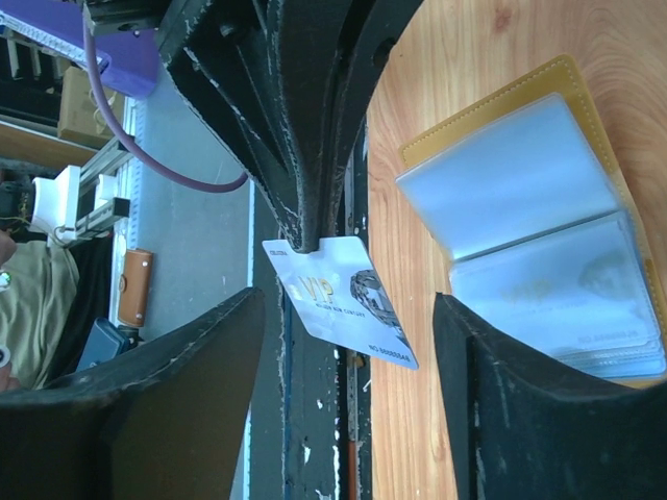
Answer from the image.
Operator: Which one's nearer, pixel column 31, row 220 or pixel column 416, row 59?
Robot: pixel column 416, row 59
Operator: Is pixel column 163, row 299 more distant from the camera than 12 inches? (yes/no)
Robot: yes
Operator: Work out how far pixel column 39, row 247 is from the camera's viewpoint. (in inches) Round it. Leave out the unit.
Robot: 39
